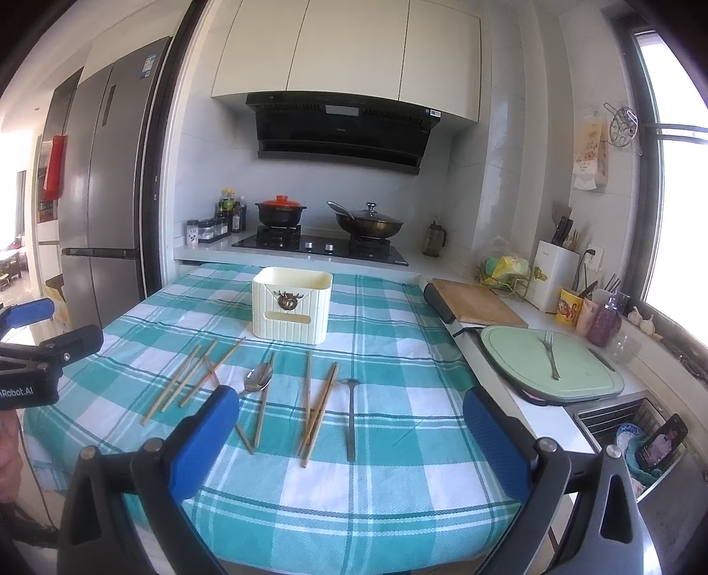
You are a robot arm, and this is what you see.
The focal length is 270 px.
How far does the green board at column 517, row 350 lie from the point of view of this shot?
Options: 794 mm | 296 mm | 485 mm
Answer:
485 mm
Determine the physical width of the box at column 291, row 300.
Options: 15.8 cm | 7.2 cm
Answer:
15.8 cm
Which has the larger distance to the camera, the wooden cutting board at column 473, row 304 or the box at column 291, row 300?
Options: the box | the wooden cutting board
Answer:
the wooden cutting board
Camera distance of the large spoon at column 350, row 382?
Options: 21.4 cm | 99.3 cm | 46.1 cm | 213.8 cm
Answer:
46.1 cm
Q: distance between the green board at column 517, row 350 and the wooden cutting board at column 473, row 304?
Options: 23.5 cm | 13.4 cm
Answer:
23.5 cm
